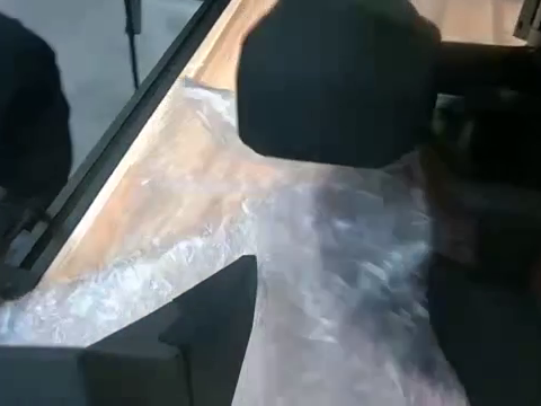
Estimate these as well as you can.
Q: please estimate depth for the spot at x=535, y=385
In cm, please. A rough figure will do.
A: About 6 cm.
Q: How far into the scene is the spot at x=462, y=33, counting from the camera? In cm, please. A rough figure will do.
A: About 32 cm.
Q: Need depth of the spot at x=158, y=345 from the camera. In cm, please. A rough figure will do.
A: About 6 cm.
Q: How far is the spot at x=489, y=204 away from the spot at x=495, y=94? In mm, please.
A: About 29 mm.
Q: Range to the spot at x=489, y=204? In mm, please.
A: About 91 mm.
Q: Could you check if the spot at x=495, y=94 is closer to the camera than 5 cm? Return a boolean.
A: False
